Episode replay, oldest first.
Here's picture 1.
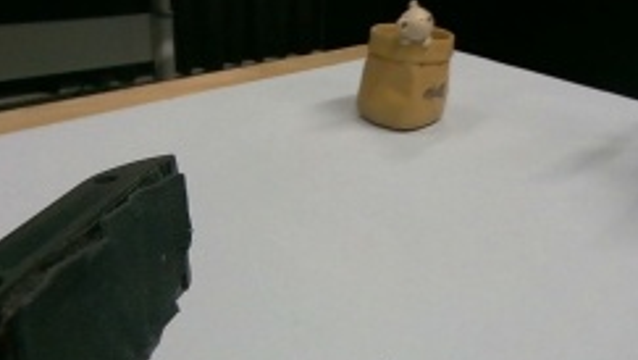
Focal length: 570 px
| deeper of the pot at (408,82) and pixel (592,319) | the pot at (408,82) |
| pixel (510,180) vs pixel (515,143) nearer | pixel (510,180) |
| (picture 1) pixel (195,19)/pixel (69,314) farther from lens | pixel (195,19) |
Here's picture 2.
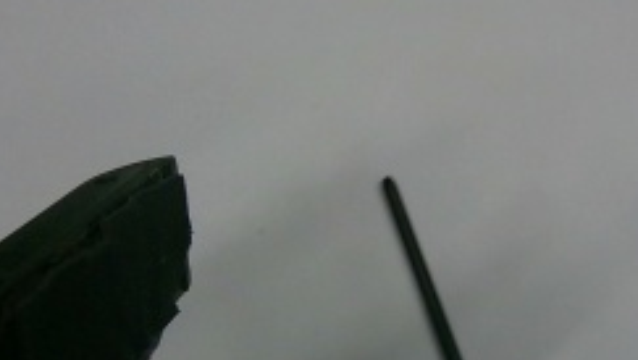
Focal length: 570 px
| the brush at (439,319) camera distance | 211 mm |
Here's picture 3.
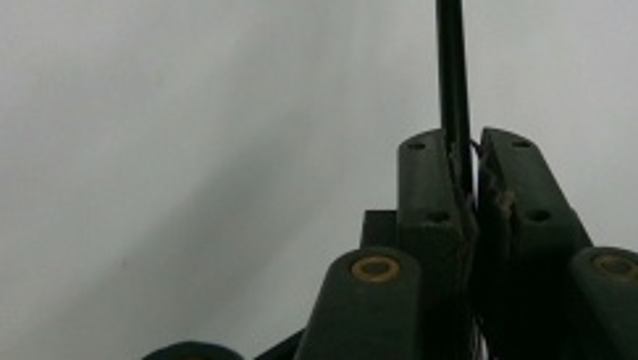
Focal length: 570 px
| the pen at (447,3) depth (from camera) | 113 mm |
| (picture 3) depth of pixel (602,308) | 60 mm |
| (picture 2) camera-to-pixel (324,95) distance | 262 mm |
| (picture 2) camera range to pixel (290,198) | 239 mm |
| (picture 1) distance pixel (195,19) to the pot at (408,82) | 2356 mm |
